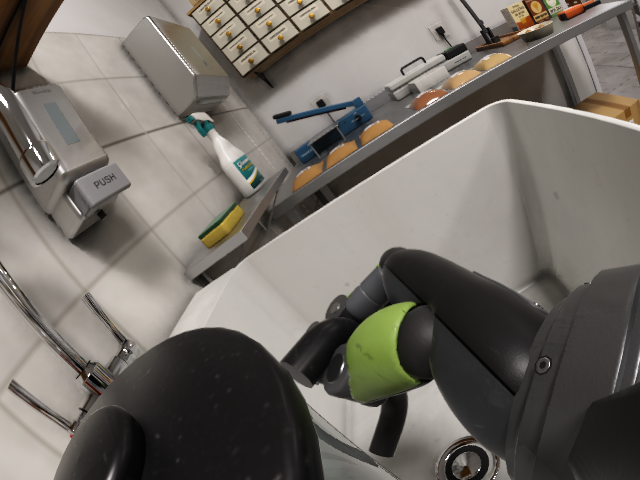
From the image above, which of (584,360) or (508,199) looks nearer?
(584,360)

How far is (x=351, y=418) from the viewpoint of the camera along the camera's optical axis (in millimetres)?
470

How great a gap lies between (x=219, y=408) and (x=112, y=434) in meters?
0.036

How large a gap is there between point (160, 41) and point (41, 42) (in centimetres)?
35.7

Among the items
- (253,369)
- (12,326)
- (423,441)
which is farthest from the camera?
(423,441)

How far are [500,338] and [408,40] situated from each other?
152.9 cm

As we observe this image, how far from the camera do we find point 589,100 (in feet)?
2.983

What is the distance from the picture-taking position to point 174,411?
7.7 centimetres

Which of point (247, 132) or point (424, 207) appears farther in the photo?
point (247, 132)

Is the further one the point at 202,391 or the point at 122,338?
the point at 122,338

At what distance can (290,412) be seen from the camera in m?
0.062

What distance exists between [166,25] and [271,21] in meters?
0.507

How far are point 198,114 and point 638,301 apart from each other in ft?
2.718

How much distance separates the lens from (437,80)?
37.17 inches

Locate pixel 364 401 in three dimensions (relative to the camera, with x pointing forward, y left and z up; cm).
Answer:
(10.4, -1.7, -6.2)

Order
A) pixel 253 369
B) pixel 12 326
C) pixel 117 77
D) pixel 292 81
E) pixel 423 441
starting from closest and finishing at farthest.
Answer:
pixel 253 369
pixel 12 326
pixel 423 441
pixel 117 77
pixel 292 81

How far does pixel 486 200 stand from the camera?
395mm

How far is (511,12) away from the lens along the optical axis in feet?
2.811

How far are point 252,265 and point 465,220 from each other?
0.339 m

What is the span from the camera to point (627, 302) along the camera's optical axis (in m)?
0.032

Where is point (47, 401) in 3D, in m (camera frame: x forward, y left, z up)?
(0.207, 0.310, -0.184)

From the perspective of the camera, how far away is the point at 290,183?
3.534 feet

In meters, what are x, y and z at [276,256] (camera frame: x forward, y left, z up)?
(0.468, 0.068, -0.026)
